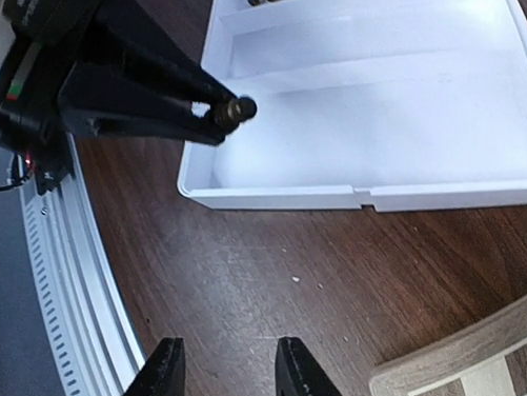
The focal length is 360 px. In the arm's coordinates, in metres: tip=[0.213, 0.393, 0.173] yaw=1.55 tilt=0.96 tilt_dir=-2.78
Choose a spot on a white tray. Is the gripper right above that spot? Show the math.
White tray: pixel (394, 78)
Going straight down, the gripper lands at: (339, 331)
Gap right in the image ≈ 0.074 m
Gap up in the image ≈ 0.182 m
Image right, in the arm's axes = (cos(yaw), sin(yaw)) = (cos(1.55), sin(1.55)) = (0.021, 1.000)
Image up, in the arm's axes = (-sin(yaw), cos(yaw)) = (-1.000, 0.021)
Move = gap right · image right + gap up · image up = 0.074 · (0.021, 1.000) + 0.182 · (-1.000, 0.021) = (-0.180, 0.078) m
New position = tip + move = (0.213, 0.393) + (-0.180, 0.078) = (0.033, 0.471) m
Length of the move = √((-0.180)² + 0.078²) = 0.196 m
Lined up (within 0.02 m)? 0.196 ≥ 0.02, so no
